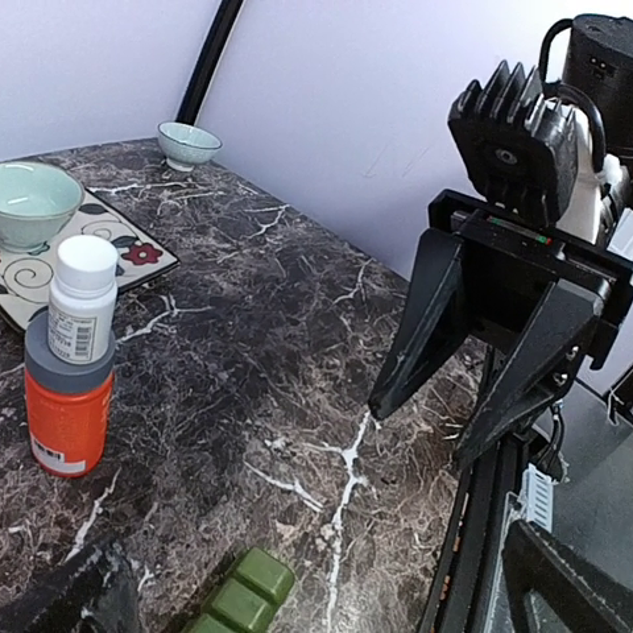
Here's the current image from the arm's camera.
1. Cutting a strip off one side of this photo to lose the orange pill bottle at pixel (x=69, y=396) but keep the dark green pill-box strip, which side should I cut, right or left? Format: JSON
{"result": "left"}
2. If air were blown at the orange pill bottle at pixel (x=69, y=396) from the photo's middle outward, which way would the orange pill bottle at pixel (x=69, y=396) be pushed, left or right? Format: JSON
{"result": "left"}
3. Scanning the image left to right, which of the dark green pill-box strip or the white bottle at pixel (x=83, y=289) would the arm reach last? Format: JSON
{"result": "the dark green pill-box strip"}
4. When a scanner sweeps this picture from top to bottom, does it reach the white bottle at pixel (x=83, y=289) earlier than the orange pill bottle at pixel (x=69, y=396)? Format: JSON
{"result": "yes"}
